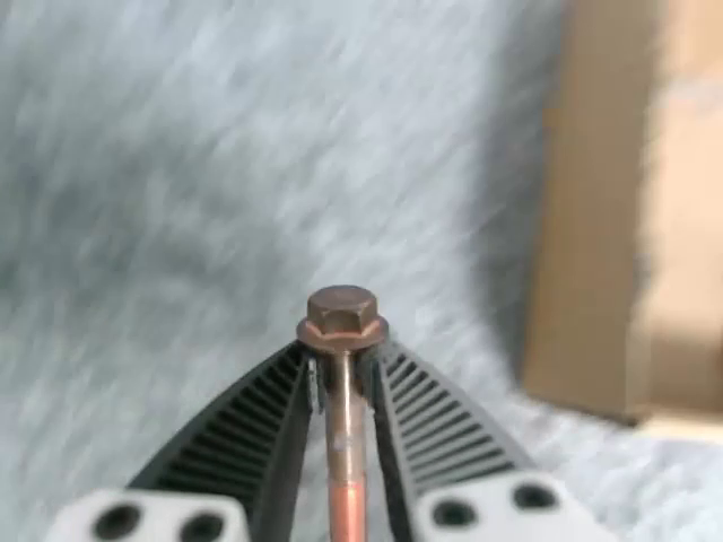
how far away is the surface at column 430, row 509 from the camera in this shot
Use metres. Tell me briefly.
Close to 0.072m.
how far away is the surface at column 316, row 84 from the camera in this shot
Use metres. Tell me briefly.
Close to 0.165m.
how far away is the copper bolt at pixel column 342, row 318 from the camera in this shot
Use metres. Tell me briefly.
Close to 0.113m.
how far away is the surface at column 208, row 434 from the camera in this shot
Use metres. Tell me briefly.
Close to 0.091m.
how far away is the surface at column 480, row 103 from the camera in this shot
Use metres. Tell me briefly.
Close to 0.185m.
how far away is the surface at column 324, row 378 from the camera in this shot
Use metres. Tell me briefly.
Close to 0.117m.
